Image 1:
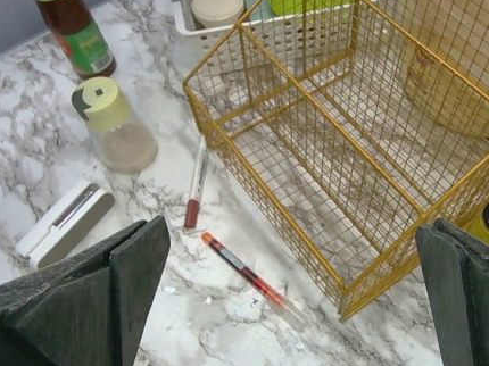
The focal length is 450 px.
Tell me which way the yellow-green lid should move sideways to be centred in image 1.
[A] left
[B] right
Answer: [B]
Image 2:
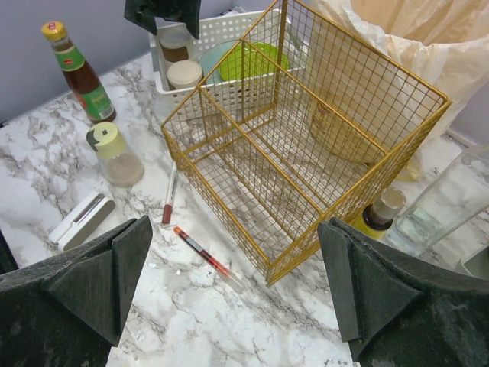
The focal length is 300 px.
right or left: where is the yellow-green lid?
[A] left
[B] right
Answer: [A]
